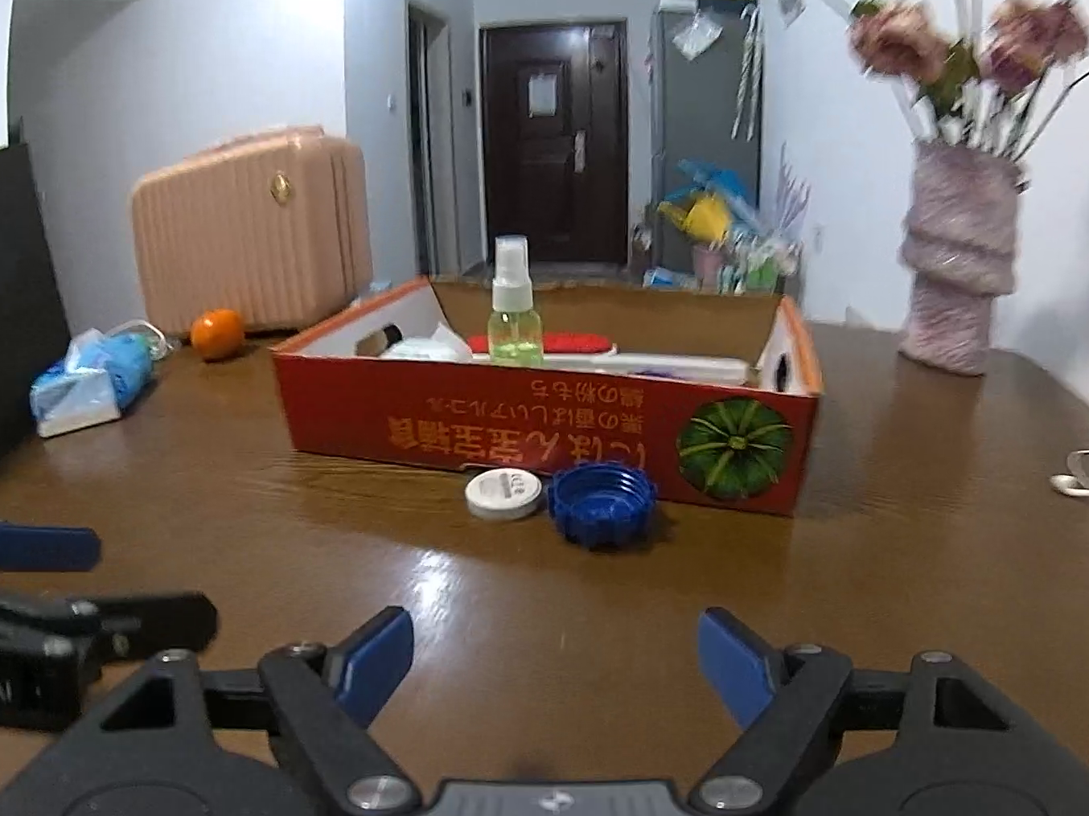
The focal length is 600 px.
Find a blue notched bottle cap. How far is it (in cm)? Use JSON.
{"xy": [598, 504], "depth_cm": 30.9}
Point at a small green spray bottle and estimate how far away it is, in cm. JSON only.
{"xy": [514, 330], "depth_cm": 34.0}
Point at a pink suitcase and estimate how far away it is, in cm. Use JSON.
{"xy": [259, 224], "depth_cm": 58.3}
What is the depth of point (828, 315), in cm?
165.3
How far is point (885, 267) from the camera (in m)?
1.209
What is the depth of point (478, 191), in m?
4.589
